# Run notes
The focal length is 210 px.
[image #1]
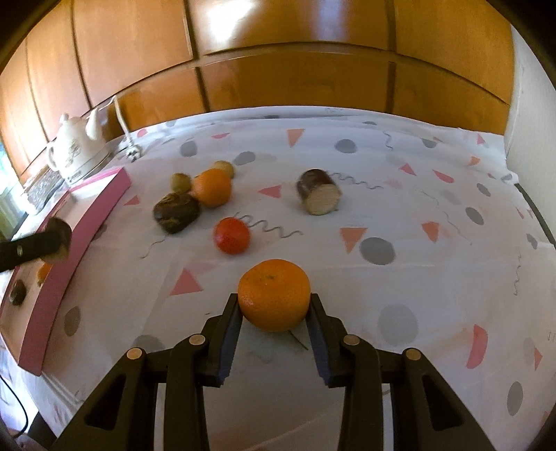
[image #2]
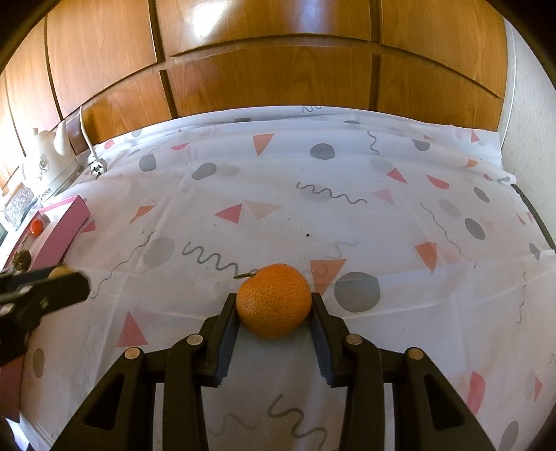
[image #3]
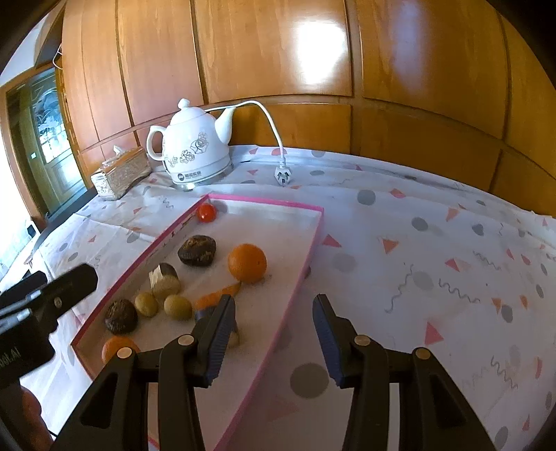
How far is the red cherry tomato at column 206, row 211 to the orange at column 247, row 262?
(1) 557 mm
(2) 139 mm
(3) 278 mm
(2) 139 mm
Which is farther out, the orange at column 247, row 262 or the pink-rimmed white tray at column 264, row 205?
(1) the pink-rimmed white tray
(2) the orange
(1) the pink-rimmed white tray
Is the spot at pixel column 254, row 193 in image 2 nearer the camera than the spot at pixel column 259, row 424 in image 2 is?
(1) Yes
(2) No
(2) No
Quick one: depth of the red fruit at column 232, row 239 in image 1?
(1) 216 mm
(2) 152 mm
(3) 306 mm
(2) 152 mm
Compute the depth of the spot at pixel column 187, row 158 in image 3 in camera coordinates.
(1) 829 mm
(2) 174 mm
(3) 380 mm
(3) 380 mm
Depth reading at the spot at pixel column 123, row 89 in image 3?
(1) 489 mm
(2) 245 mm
(1) 489 mm
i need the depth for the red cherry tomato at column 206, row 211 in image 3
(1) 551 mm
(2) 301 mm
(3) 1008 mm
(2) 301 mm
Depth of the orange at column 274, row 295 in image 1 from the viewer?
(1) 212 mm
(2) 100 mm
(2) 100 mm
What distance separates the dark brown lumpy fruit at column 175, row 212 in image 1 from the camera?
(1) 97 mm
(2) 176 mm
(2) 176 mm
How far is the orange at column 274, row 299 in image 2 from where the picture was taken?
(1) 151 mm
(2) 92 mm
(2) 92 mm
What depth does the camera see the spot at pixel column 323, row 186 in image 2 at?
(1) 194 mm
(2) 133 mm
(1) 194 mm
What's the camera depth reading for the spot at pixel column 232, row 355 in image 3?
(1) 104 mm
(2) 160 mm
(2) 160 mm
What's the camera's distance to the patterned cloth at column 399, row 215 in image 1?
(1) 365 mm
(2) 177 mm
(2) 177 mm
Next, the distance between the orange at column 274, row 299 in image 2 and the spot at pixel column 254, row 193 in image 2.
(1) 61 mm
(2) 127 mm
(2) 127 mm
